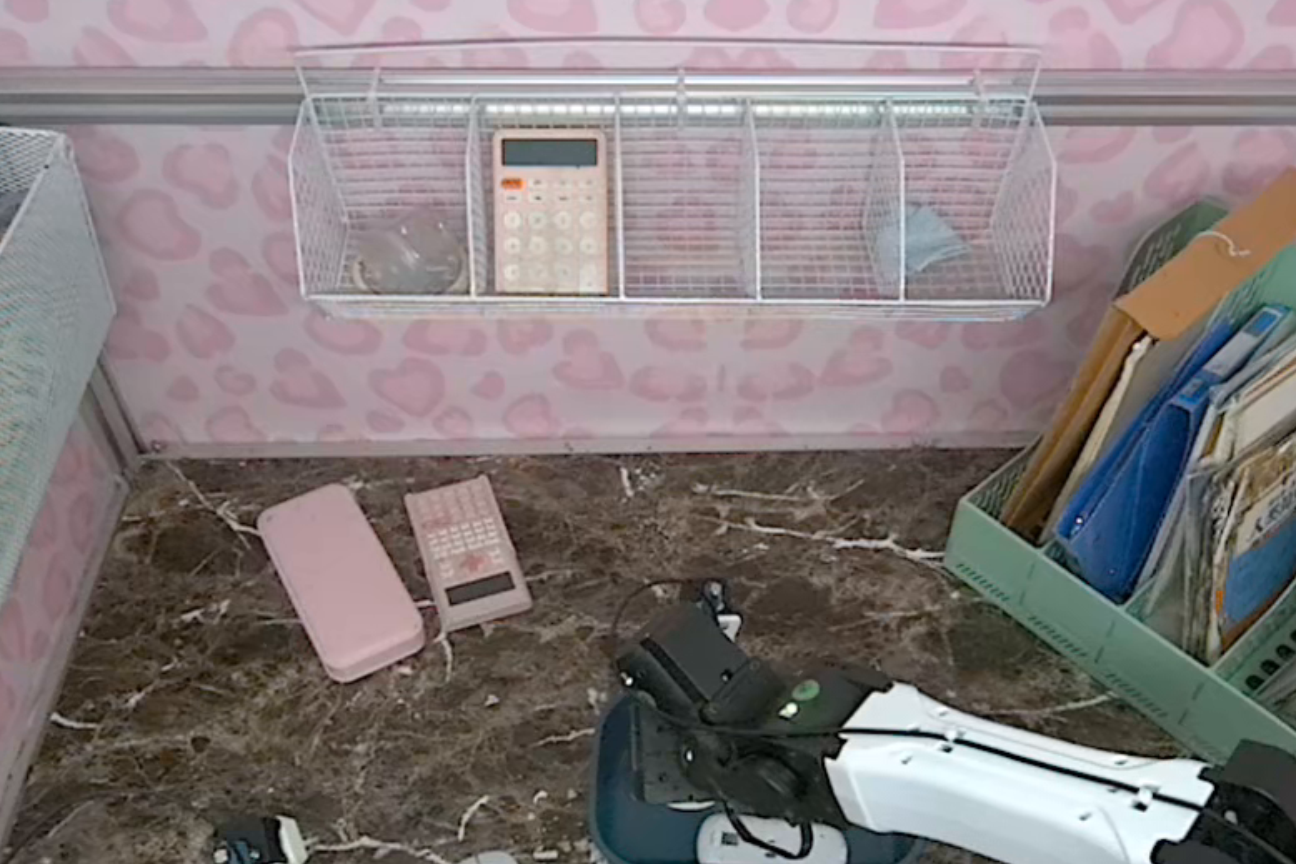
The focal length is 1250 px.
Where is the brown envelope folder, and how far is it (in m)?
(1138, 323), 0.841 m
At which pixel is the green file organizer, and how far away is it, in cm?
(1281, 515), 96.8 cm
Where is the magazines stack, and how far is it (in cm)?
(1241, 548), 95.1 cm
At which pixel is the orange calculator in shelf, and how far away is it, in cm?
(550, 185), 95.0 cm
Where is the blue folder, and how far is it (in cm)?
(1105, 535), 101.1 cm
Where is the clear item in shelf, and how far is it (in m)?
(418, 255), 0.949 m
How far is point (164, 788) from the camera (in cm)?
99.9
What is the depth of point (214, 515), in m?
1.183
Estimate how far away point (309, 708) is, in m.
1.051
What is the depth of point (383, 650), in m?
1.059
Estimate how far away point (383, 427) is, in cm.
125.7
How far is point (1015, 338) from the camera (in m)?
1.177
